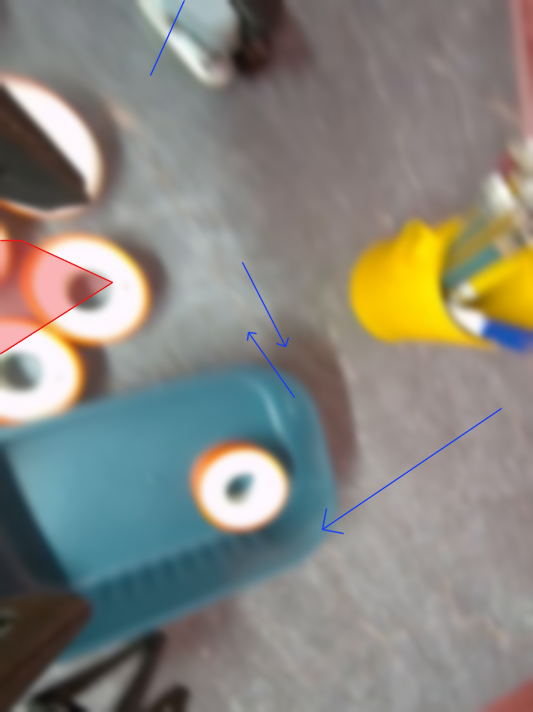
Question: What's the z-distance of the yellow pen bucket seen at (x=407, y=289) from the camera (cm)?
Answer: 29.3

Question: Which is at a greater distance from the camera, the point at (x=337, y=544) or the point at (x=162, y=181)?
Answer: point at (x=337, y=544)

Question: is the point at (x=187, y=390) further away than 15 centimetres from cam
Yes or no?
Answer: yes

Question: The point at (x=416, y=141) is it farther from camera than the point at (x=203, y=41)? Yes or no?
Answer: yes

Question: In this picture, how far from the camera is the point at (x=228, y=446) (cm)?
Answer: 33.4

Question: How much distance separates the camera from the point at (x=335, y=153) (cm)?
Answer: 35.9

